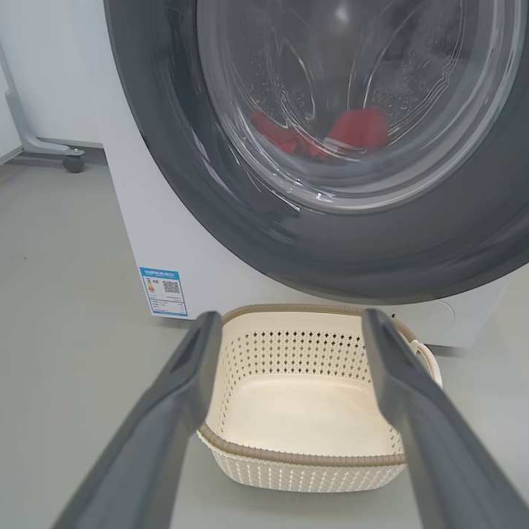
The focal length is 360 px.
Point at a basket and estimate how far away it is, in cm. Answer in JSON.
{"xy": [297, 434], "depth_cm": 49.7}
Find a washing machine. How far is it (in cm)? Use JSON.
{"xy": [365, 145], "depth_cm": 46.5}
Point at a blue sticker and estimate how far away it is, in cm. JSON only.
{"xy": [159, 280], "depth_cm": 56.4}
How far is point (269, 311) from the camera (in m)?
0.494
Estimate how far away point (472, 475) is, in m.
0.064
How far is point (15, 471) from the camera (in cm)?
43.5
